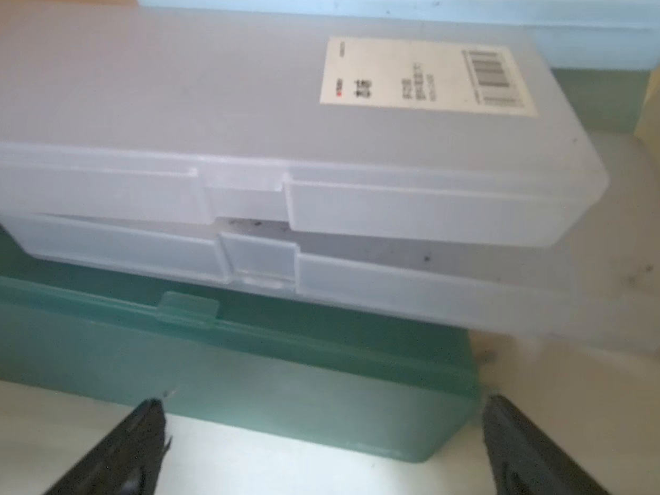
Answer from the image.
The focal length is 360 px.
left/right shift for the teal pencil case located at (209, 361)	Left by 4.1 cm.
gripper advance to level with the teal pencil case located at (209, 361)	2.6 cm.
